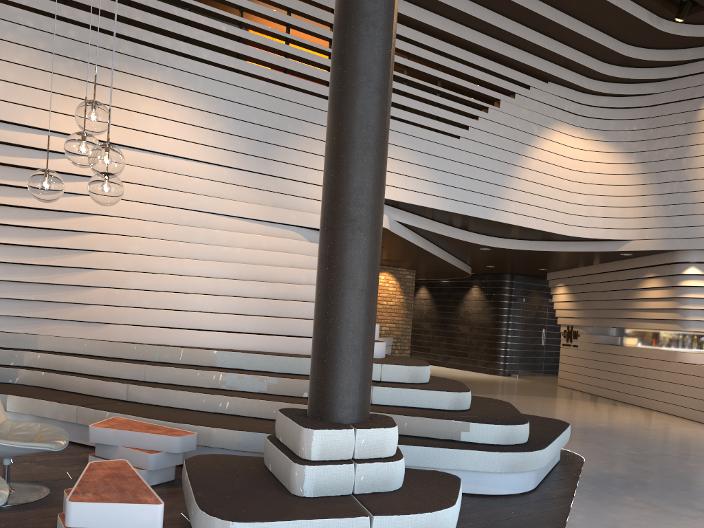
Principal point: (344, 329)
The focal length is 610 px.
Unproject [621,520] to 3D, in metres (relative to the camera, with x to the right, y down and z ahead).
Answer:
(1.98, 1.36, 4.33)

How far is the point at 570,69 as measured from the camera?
9.49 m

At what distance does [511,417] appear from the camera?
17.0 ft

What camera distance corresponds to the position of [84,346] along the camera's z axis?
6165 mm

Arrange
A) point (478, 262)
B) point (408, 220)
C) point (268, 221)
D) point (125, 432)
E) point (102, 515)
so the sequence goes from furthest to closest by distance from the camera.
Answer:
point (478, 262)
point (408, 220)
point (268, 221)
point (125, 432)
point (102, 515)

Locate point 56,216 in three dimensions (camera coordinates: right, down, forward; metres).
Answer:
(-2.85, -1.12, 5.99)

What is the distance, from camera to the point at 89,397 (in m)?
5.84

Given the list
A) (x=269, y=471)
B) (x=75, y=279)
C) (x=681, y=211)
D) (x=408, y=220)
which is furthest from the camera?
(x=681, y=211)

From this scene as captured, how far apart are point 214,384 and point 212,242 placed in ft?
5.72

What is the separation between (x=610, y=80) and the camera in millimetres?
9828

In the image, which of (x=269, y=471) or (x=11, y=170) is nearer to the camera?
(x=269, y=471)

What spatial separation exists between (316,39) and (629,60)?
16.2ft

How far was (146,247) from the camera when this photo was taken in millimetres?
6218

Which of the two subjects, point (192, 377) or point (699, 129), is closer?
point (192, 377)

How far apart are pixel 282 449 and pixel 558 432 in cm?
321

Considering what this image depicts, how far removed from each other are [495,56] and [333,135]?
6429 mm

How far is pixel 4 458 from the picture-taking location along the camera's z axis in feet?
13.0

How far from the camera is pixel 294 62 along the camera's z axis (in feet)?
23.3

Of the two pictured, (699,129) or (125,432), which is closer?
(125,432)

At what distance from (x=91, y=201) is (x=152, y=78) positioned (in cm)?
142

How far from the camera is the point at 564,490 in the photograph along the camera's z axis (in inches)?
199

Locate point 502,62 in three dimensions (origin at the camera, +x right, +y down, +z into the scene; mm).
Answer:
(2343, -3966, 8991)

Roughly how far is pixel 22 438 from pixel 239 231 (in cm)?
346
